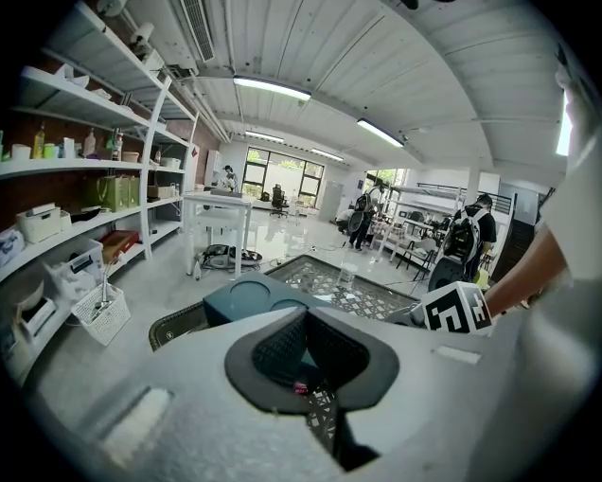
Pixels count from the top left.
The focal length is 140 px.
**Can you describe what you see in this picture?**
A wide fisheye view shows a bright workshop-like room with white shelves of assorted items on the left, a few people in the background, and a dark gripper in the foreground near a patterned rug and a person's arm.

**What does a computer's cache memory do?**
It keeps frequently used data close to the processor so it can be accessed more quickly.

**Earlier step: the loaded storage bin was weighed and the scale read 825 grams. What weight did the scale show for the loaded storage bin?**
The scale showed 825 grams for the loaded storage bin.

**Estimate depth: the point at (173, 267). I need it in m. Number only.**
1.23

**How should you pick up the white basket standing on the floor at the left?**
Grip it firmly by its rim or handle and lift it slowly, keeping it upright so nothing falls out.

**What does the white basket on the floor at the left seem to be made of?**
White plastic

